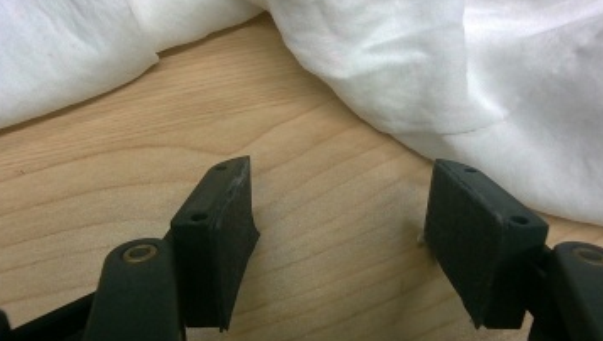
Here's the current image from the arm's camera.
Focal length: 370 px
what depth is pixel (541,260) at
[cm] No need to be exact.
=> I'd estimate 7 centimeters.
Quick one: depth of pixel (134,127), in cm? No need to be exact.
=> Somewhere near 13 centimeters.
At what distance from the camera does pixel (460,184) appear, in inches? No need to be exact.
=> Looks like 3 inches.
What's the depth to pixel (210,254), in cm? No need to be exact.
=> It's 7 centimeters away.
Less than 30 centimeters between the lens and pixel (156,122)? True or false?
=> True.
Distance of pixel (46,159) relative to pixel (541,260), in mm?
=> They're about 144 millimeters apart.
